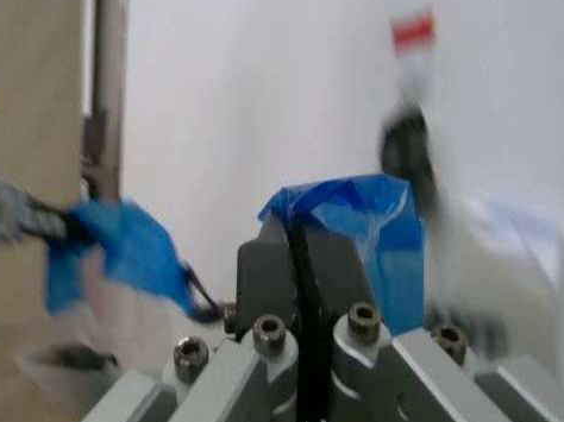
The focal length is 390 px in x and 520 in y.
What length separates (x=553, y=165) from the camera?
1.243 feet

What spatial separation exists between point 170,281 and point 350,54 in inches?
14.10

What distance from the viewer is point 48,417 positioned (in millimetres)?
1109

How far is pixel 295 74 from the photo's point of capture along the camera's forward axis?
595 mm

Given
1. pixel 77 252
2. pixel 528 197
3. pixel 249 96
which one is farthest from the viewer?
pixel 249 96

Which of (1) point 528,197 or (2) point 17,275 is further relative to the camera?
(2) point 17,275

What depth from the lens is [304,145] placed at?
579 millimetres

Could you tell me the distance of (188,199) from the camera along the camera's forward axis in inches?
30.62

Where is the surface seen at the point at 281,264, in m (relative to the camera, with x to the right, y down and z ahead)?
(-0.001, 0.012, 0.112)

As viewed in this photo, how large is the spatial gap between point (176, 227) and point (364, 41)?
48.0cm

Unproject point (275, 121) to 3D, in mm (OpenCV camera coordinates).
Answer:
(-13, -106, 619)

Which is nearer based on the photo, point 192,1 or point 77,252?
point 77,252

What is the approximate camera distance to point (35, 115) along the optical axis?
1885 millimetres

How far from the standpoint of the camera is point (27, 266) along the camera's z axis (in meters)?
1.868

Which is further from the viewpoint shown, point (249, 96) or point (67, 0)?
point (67, 0)

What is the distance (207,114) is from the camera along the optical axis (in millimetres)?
741

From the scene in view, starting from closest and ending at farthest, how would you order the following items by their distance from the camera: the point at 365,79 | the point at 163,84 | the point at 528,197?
1. the point at 528,197
2. the point at 365,79
3. the point at 163,84

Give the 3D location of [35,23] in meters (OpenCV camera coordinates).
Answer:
(-1.265, -0.722, 1.871)

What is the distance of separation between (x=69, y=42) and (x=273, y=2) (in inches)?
71.47

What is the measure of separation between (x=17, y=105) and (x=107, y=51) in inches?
84.80

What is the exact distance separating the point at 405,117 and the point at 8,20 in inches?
82.54

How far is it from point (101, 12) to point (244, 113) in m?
4.066

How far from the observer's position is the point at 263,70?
642 millimetres
